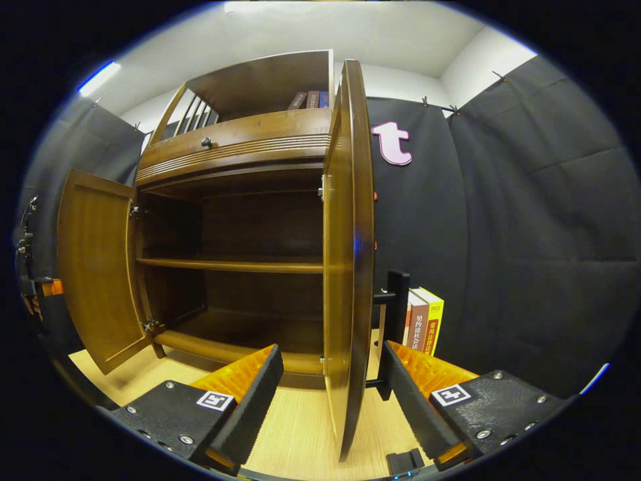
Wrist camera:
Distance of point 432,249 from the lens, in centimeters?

About 89.8 cm.

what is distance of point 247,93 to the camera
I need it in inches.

Somewhere near 26.9 in.

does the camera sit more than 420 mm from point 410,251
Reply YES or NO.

YES

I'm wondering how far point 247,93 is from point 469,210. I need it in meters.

That's roughly 1.227 m.

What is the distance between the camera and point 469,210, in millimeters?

About 881 mm from the camera.

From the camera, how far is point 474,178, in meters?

Point 474,178 sits about 0.841 m away.

